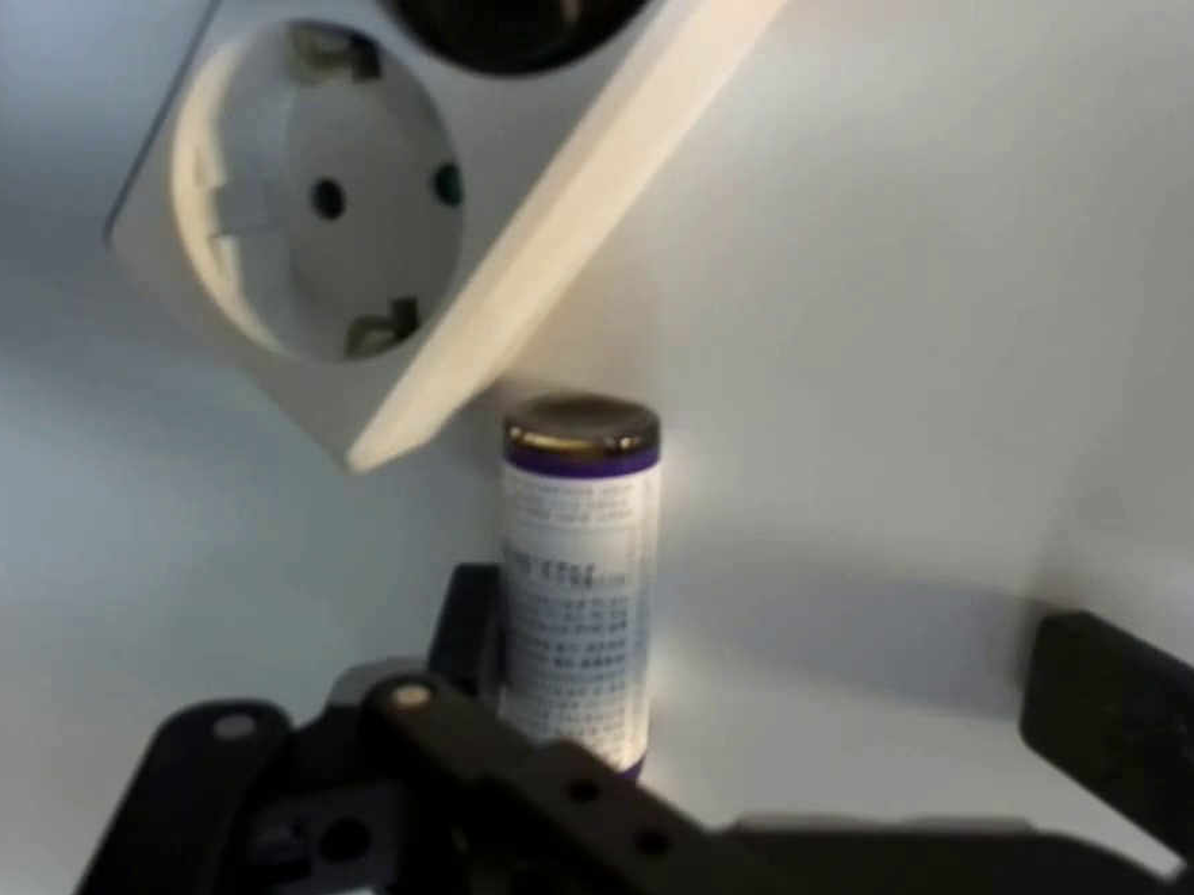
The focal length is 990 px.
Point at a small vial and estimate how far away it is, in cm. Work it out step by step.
Position in the image: (579, 609)
Opposite edges: (500, 583), (652, 586)
Size in the image = √((652 − 500)² + (586 − 583)²) = 152 px
Actual size ≈ 2.3 cm
Distance from the camera = focal length × actual size / size in the image = 990 × 2.3 / 152 = 15.0 cm
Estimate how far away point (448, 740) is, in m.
0.106
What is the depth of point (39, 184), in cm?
17.8
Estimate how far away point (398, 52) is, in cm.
10.8
